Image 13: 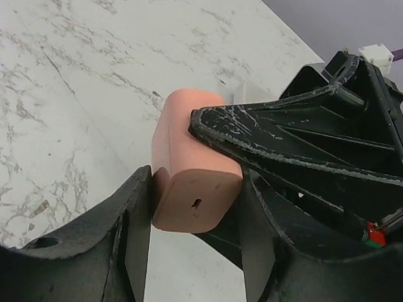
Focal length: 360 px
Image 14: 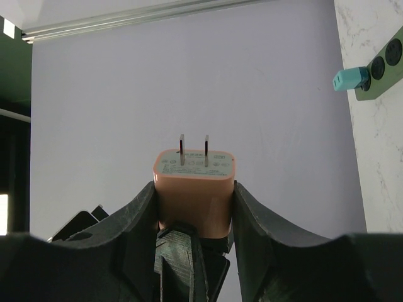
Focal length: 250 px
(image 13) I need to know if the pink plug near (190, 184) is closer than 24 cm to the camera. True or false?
True.

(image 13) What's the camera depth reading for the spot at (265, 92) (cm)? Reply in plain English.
Somewhere near 56.9 cm.

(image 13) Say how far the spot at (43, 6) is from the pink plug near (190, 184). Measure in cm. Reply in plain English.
56.2 cm

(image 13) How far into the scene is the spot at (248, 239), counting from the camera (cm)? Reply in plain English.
Estimated at 11.6 cm.

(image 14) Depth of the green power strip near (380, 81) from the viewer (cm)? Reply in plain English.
Estimated at 39.9 cm.

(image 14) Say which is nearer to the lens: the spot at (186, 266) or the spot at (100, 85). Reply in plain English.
The spot at (186, 266) is the nearer one.

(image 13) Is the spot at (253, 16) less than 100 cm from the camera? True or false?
True.

